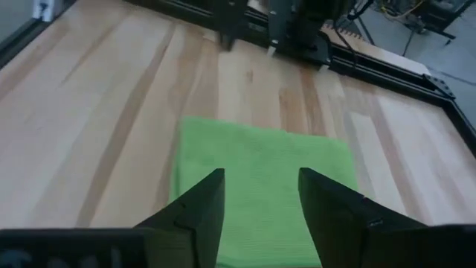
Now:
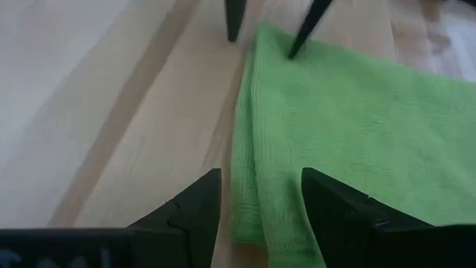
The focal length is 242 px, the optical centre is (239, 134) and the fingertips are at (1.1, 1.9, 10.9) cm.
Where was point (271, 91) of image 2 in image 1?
[190, 163]
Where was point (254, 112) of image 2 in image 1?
[180, 178]
